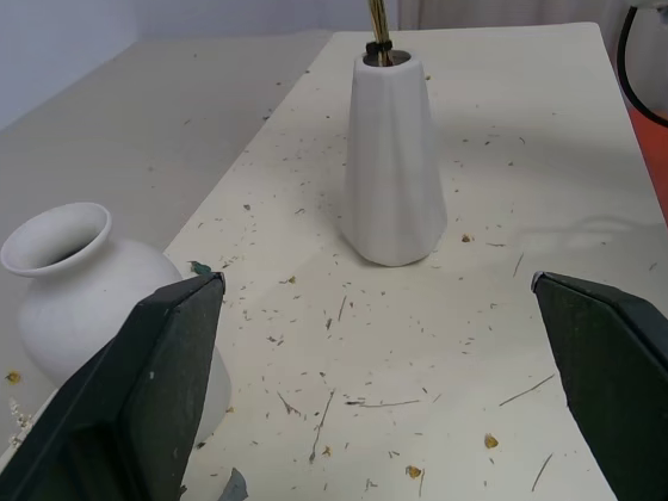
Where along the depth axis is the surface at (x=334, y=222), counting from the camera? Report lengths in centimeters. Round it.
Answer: 41 cm
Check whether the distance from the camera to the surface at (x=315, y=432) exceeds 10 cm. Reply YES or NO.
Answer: YES
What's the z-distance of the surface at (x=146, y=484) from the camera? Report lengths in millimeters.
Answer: 66 mm
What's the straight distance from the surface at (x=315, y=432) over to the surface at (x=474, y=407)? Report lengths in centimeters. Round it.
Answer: 9 cm
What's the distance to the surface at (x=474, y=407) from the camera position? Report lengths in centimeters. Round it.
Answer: 27 cm
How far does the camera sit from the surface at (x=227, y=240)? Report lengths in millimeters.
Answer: 412 mm
